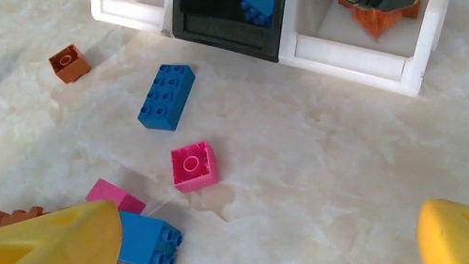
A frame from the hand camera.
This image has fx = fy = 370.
[request] vertically in the picture, does the single pink brick at [194, 166] go down or up to reach the long blue brick at [165, 96]?
[reply] up
[request] Is the single pink brick at [194, 166] less broad than 0.7 inches? (Y/N)
[reply] N
[request] Would the gripper, opening to 2 inches, be wide enough for the long blue brick at [165, 96]? (Y/N)
[reply] Y
